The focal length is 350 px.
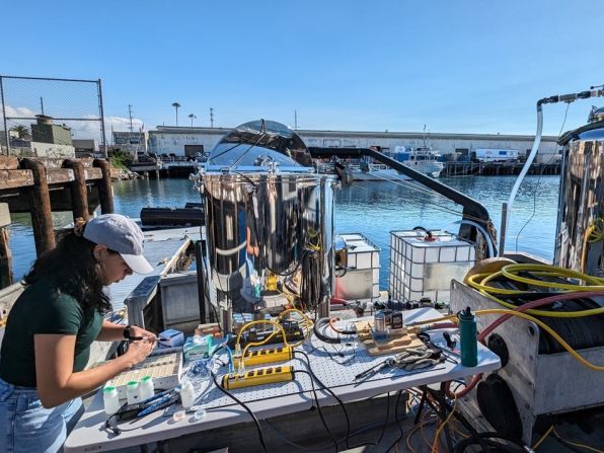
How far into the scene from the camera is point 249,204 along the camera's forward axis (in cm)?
269

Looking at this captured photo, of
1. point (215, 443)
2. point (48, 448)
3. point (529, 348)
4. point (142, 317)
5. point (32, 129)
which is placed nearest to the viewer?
point (48, 448)

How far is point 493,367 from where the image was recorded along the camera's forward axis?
2.23m

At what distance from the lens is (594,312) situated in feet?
7.60

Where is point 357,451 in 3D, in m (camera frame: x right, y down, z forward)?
(0.43, 1.77, 2.78)

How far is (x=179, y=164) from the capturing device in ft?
201

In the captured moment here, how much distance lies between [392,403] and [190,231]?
6908mm

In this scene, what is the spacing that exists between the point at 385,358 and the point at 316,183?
4.64 ft

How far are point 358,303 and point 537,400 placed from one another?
256 centimetres

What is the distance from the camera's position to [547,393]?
2.32 m

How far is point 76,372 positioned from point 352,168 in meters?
3.52

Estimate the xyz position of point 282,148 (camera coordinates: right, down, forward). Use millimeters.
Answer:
(-198, -766, 3428)

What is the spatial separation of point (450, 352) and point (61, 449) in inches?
97.6

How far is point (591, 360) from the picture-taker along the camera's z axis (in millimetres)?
2341

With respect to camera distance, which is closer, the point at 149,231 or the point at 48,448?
the point at 48,448

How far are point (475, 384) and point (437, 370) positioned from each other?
0.79 meters

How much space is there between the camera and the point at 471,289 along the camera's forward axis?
2.86 meters

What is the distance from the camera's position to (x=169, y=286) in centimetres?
459

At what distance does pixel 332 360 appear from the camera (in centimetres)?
234

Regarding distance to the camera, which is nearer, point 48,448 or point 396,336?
point 48,448

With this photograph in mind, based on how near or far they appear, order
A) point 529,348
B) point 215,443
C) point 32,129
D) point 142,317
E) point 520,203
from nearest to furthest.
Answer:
point 529,348 → point 215,443 → point 142,317 → point 32,129 → point 520,203

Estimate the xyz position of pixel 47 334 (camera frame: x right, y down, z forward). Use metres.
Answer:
(-1.17, 0.50, 1.56)
